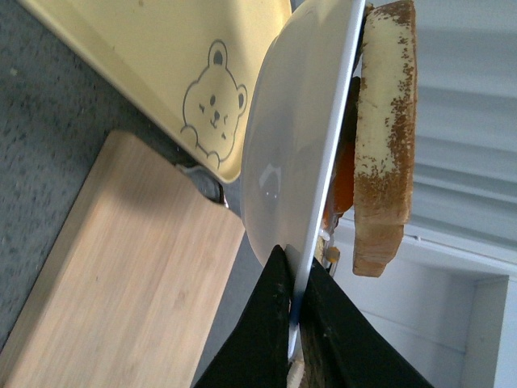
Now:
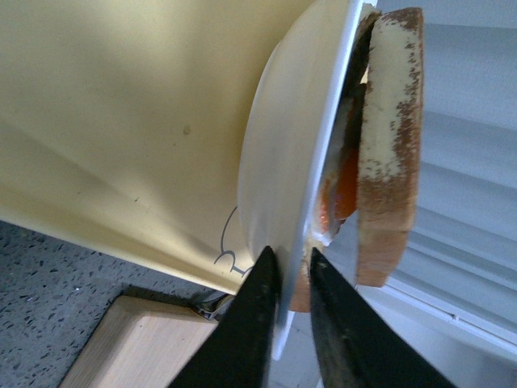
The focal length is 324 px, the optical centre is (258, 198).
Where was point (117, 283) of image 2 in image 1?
[110, 118]
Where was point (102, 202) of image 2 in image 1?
[92, 37]
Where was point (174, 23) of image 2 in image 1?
out of view
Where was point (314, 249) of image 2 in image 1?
on the gripper
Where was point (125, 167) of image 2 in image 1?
[103, 17]
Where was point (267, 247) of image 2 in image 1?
on the gripper
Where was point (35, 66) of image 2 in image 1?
out of view
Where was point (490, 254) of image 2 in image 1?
[429, 159]
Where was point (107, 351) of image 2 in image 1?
[111, 160]
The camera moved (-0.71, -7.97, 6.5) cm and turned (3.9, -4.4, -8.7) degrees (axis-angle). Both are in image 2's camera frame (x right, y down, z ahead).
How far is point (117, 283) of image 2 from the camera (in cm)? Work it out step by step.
In image 1: (110, 118)
Lens distortion: small
With the camera's turn undone = (110, 118) rotated by (-3.9, 4.4, 8.7) degrees = (152, 124)
Parallax in y = 124 - 283 = -159 px
Pixels from centre = 124 - 198 = -74 px
Depth = (focal length * move down - pixels from centre * move ahead) / parallax = (324 * (-7.97) - (-74) * 6.5) / (-159) = (-2582.28 - (-481)) / (-159) = -2101.28 / (-159) = 13.2 cm
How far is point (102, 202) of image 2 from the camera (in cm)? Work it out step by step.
In image 1: (92, 37)
Lens distortion: small
With the camera's turn undone = (92, 37) rotated by (-3.9, 4.4, 8.7) degrees = (149, 48)
Parallax in y = 48 - 202 = -154 px
Pixels from centre = 48 - 198 = -150 px
Depth = (focal length * move down - pixels from centre * move ahead) / parallax = (324 * (-7.97) - (-150) * 6.5) / (-154) = (-2582.28 - (-975)) / (-154) = -1607.28 / (-154) = 10.4 cm
